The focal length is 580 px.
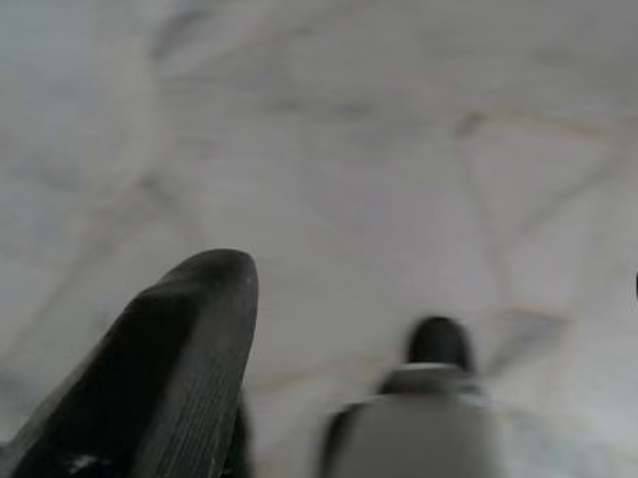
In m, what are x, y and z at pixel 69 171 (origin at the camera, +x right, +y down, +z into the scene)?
(-0.320, -0.087, 0.774)

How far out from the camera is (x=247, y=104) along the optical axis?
724 mm

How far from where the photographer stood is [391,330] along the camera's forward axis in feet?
1.973

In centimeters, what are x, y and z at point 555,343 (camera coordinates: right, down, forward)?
(23.2, 10.3, 55.5)

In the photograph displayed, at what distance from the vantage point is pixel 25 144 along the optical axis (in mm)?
793

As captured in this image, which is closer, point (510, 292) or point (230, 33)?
point (510, 292)

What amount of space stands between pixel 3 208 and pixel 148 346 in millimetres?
826

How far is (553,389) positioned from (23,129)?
72.6cm

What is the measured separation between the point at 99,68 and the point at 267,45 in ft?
0.750

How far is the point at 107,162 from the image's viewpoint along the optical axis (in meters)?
0.762

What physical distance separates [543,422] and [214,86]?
1.772 ft

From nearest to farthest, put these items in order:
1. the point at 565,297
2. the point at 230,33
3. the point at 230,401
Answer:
1. the point at 230,401
2. the point at 565,297
3. the point at 230,33

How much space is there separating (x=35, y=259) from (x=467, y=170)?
555 mm

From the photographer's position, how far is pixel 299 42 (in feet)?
2.348

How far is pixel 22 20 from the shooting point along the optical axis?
80.8cm

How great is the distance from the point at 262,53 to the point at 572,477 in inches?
22.99

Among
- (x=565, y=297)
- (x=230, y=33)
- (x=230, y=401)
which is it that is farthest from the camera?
(x=230, y=33)

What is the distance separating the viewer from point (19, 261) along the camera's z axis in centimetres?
77.8

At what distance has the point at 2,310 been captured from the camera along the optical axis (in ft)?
2.550

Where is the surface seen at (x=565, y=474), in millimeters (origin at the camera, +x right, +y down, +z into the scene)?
(235, 225, 540)

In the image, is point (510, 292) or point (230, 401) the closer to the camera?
point (230, 401)

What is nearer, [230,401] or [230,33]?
[230,401]

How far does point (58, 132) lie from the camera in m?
0.783
